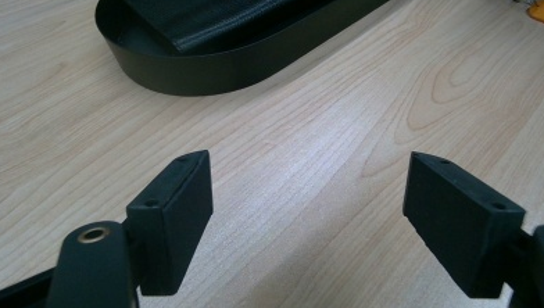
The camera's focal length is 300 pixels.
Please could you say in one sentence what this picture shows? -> The picture shows a gripper's two open dark jaws above a pale wood-grain surface, with a dark rounded container near the top edge.
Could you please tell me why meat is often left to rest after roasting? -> Resting lets the juices settle back through the meat, so less is lost when it is carved.
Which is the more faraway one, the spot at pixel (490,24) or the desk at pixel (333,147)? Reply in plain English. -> The spot at pixel (490,24) is the more distant one.
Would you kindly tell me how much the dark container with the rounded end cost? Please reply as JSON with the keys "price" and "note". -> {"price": null, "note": "The photo doesn't show what the container cost, so I can't tell."}
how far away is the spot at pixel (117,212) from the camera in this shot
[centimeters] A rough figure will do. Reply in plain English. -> 15 centimetres, roughly.
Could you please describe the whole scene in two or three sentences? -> A light wood-grain surface fills most of the view, with the two dark jaws of a gripper reaching in from the lower left and right. At the top is a dark, shallow container with a rounded end and something dark and textured inside it. A small part of an orange object shows at the top right corner.
